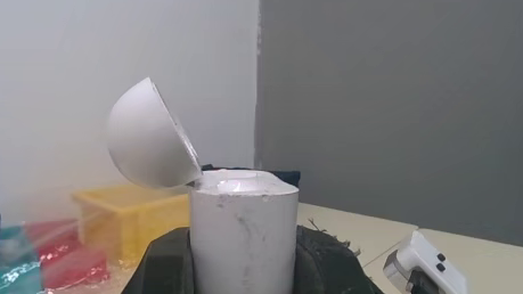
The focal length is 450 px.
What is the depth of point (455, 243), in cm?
66.4
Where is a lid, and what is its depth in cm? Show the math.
Pixel: (150, 148)
Opposite edges: (121, 97), (170, 187)
Size in the image = √((170 − 121)² + (187 − 97)²) = 102 px
Real size ≈ 1.9 cm
Distance from the camera = focal length × real size ÷ size in the image = 450 × 1.9 ÷ 102 = 8.4 cm
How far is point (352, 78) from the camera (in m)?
0.835
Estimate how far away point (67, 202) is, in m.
0.673
